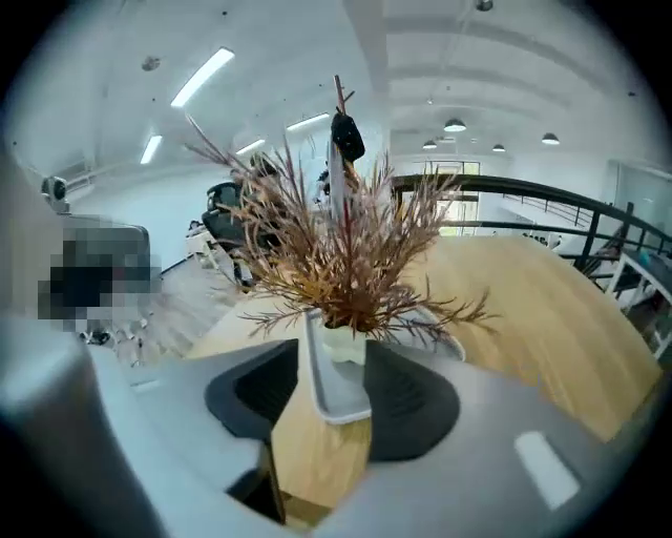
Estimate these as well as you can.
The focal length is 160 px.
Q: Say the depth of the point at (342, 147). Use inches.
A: 32.1 in from the camera.
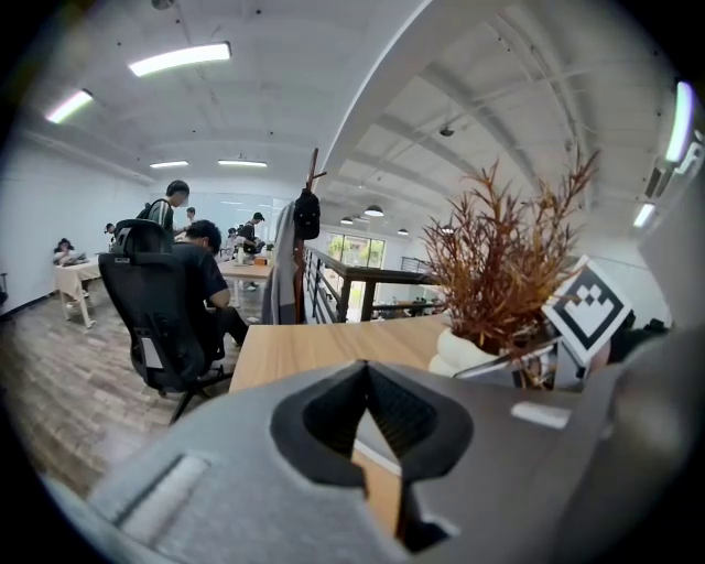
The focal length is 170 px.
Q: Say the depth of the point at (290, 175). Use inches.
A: 165.5 in from the camera.
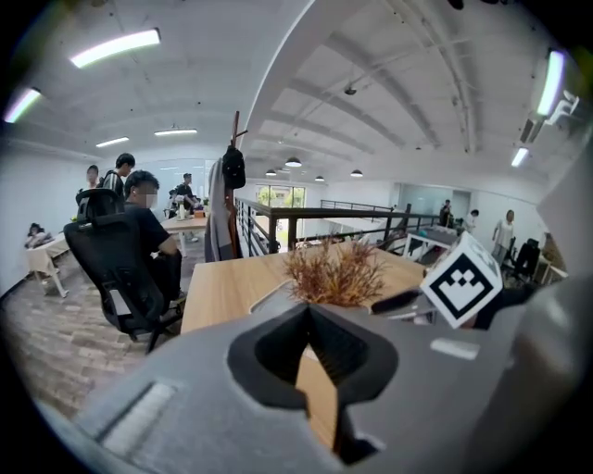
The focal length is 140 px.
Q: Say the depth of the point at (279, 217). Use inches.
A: 37.3 in from the camera.
